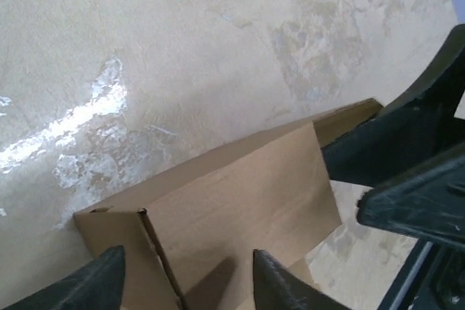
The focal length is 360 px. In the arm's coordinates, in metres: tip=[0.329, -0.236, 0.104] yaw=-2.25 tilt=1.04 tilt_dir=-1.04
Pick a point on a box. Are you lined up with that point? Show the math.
Box: pixel (189, 225)
Where the gripper would land if lowered straight down: (187, 255)
Error right in the picture ≈ -0.002 m
Error up in the picture ≈ 0.012 m
Picture right, in the arm's axes = (cos(yaw), sin(yaw)) = (cos(-2.25), sin(-2.25)) = (-0.628, -0.778)
Picture up, in the arm's axes = (-sin(yaw), cos(yaw)) = (0.778, -0.628)
Move = error right × picture right + error up × picture up = -0.002 × (-0.628, -0.778) + 0.012 × (0.778, -0.628) = (0.011, -0.006) m
New position = tip + move = (0.329, -0.236) + (0.011, -0.006) = (0.340, -0.242) m
Distance to move = √(0.011² + (-0.006)²) = 0.013 m
Lined up (within 0.02 m)? 0.013 < 0.02, so yes
